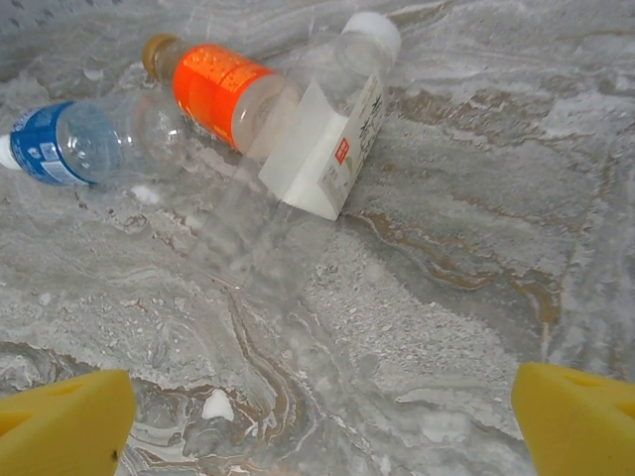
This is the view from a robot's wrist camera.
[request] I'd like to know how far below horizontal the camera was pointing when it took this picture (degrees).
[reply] 63
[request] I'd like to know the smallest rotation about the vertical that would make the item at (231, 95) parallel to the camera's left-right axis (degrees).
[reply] 40
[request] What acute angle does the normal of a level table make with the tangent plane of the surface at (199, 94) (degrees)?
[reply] 52
